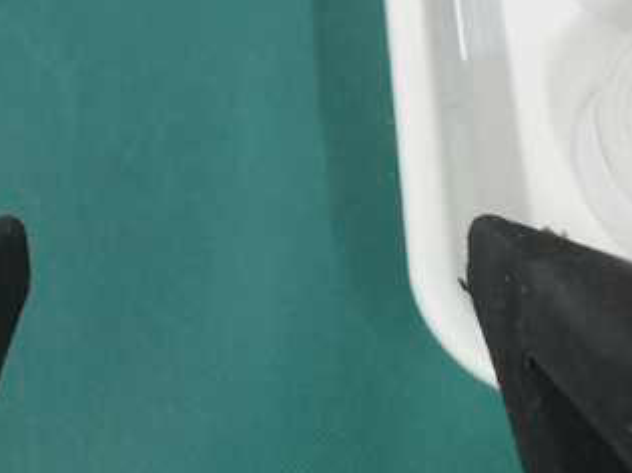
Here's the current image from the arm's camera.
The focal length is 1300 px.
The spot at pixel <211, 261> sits 323 mm from the camera.
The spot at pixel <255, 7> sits 355 mm from the camera.
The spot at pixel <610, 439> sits 110 mm from the camera.
